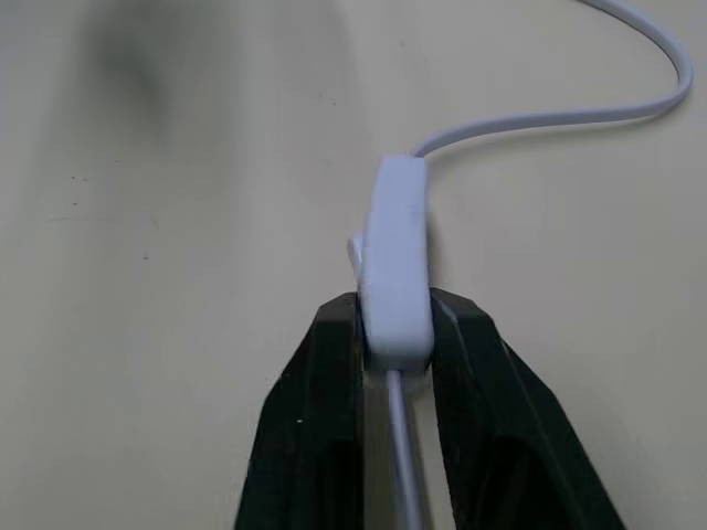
Operator: Please tell me the depth of the point at (x=466, y=133) as seen from the camera.
Robot: It's roughly 6.1 inches from the lens.
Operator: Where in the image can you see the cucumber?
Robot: I'd need a view that shows the cucumber, and this one doesn't.
Operator: So how far is the point at (x=157, y=288) from the small white switch located at (x=396, y=258)?
Robot: My estimate is 2.9 inches.
